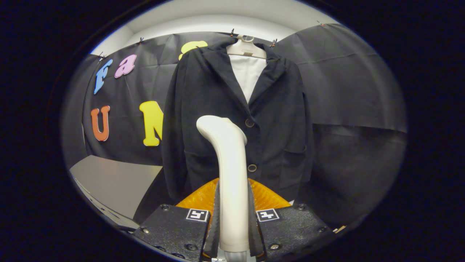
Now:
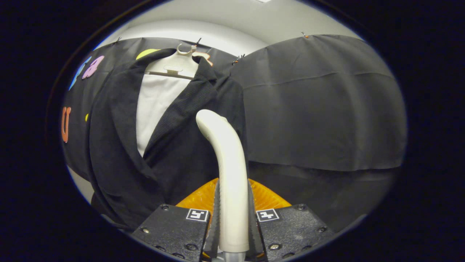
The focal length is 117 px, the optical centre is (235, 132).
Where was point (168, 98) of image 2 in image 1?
[255, 70]
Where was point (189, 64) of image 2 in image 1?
[256, 48]
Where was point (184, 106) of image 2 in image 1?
[272, 74]
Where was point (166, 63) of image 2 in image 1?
[238, 47]
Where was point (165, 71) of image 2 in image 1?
[242, 53]
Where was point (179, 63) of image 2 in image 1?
[248, 47]
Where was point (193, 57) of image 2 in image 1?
[255, 44]
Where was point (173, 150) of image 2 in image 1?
[270, 103]
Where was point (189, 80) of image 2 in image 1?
[264, 59]
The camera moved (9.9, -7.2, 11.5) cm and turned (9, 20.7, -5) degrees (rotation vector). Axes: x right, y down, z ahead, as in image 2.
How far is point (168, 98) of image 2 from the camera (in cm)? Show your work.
In image 1: (255, 70)
Lens distortion: too large to triangulate
Depth ≈ 19.9 cm
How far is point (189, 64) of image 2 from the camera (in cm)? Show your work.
In image 1: (256, 48)
Lens distortion: too large to triangulate
Depth ≈ 23.6 cm
